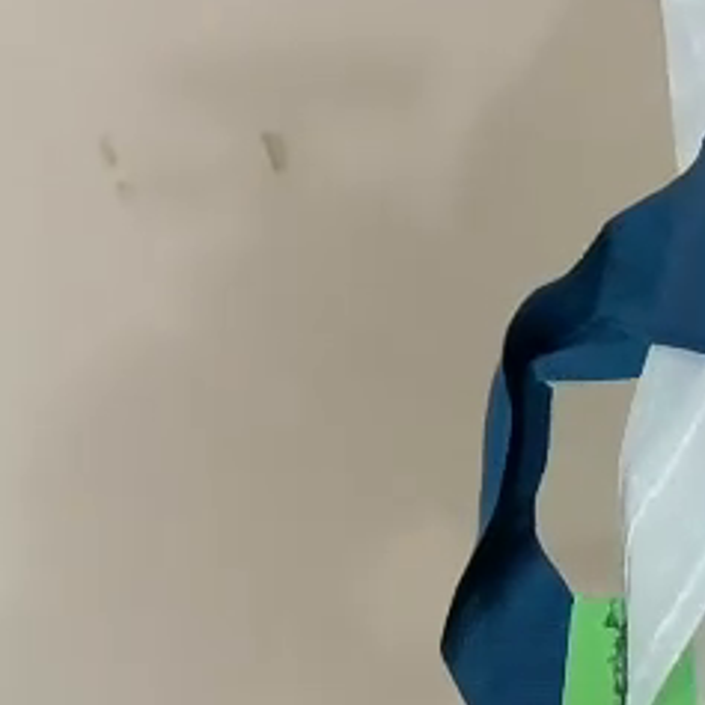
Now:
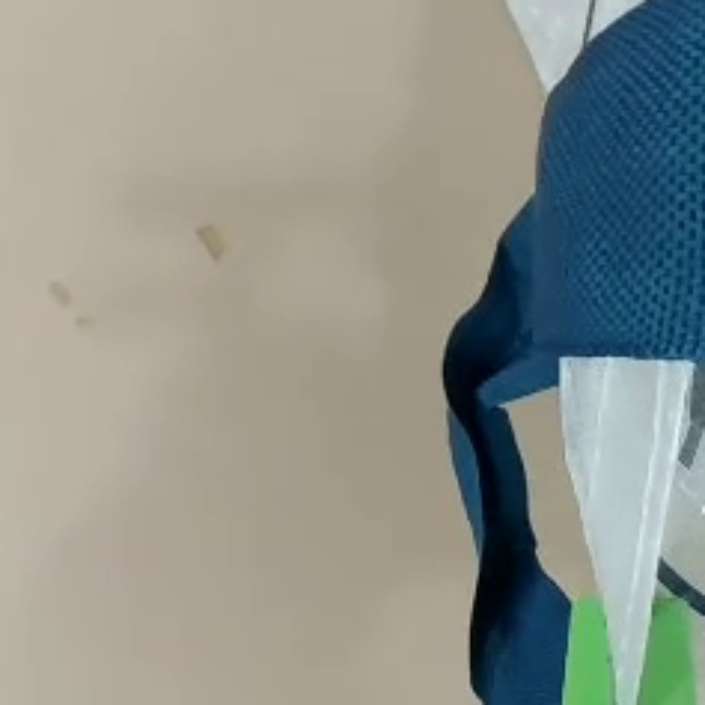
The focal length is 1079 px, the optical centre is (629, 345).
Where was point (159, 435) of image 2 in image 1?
[167, 323]
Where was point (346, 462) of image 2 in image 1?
[345, 405]
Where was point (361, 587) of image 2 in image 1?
[322, 530]
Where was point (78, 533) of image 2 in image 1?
[58, 394]
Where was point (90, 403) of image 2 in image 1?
[108, 270]
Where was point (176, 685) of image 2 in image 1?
[110, 571]
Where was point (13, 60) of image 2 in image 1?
out of view
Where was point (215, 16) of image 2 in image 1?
out of view
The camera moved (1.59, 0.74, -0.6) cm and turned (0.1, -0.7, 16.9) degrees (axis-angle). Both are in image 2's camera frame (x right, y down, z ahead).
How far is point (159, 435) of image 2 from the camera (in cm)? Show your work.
Same point in image 1: (167, 323)
Lens distortion: too large to triangulate
Depth by eye ≈ 35.7 cm
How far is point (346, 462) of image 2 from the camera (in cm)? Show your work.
Same point in image 1: (345, 405)
Lens distortion: too large to triangulate
Depth by eye ≈ 36.6 cm
